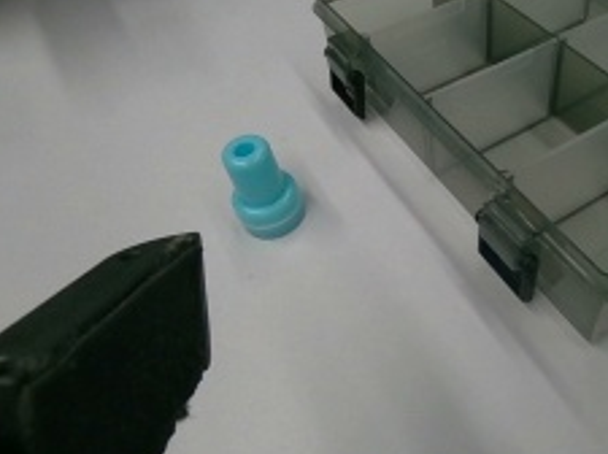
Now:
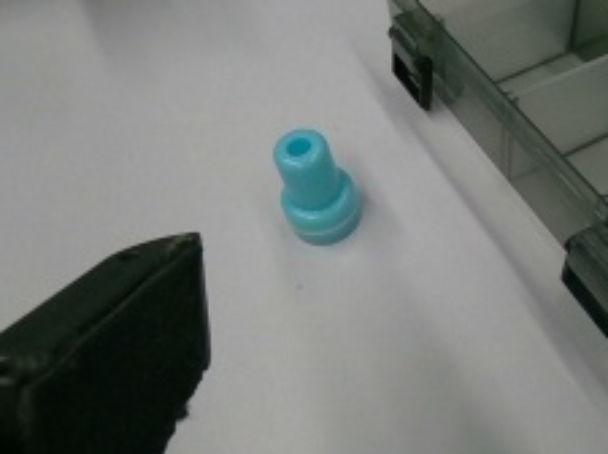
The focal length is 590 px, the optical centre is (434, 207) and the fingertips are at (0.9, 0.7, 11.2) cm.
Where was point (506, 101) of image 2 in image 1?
[423, 102]
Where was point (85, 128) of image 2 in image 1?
[49, 151]
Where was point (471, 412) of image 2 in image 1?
[408, 375]
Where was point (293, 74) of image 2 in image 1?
[241, 94]
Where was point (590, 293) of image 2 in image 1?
[499, 257]
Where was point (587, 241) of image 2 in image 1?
[492, 212]
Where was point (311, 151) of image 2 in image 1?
[255, 152]
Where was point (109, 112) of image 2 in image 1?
[72, 136]
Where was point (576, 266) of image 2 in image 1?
[487, 236]
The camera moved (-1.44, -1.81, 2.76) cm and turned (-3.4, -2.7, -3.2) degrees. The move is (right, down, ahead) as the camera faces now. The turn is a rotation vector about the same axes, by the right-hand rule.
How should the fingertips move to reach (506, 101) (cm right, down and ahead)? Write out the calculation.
In image 1: (423, 102)
Lens distortion: small
Corrected for the turn = (423, 102) rotated by (3.4, 2.7, 3.2) degrees = (458, 66)
Shift in x = 458 - 506 = -48 px
Pixels from centre = 458 - 434 = 24 px
Depth = (focal length · move right - pixels from centre · move ahead) / shift = (590 · (-1.44) - 24 · 2.76) / (-48) = (-849.6 - 66.24) / (-48) = -915.84 / (-48) = 19.1 cm
Right of the camera = (x - centre x) · depth / focal length = (506 - 434) · 19.1 / 590 = 2.3 cm
Down from the camera = (y - centre y) · depth / focal length = (101 - 207) · 19.1 / 590 = -3.4 cm
From the fingertips = (right, down, depth) - fingertips = (2.3, -3.4, 19.1) - (0.9, 0.7, 11.2) = (1.4, -4.1, 7.9) cm
Between the fingers? no
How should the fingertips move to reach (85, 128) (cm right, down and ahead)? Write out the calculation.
In image 1: (49, 151)
Lens distortion: small
Corrected for the turn = (49, 151) rotated by (3.4, 2.7, 3.2) degrees = (89, 97)
Shift in y = 97 - 128 = -31 px
Pixels from centre = 97 - 207 = -110 px
Depth = (focal length · move down - pixels from centre · move ahead) / shift = (590 · (-1.81) - (-110) · 2.76) / (-31) = (-1067.9 - (-303.6)) / (-31) = -764.3 / (-31) = 24.7 cm
Right of the camera ≈ -14.8 cm
Down from the camera ≈ -3.4 cm
From the fingertips = (right, down, depth) - fingertips = (-14.8, -3.4, 24.7) - (0.9, 0.7, 11.2) = (-15.7, -4.1, 13.5) cm
Between the fingers? no
